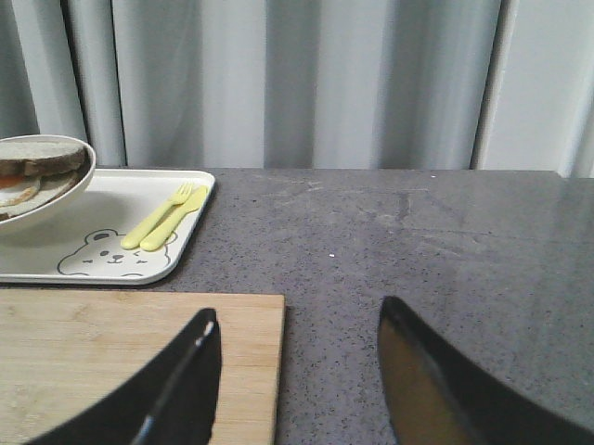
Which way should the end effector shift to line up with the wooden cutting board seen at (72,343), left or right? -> left
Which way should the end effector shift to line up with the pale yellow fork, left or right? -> left
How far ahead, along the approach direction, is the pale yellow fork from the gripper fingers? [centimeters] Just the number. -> 36.3
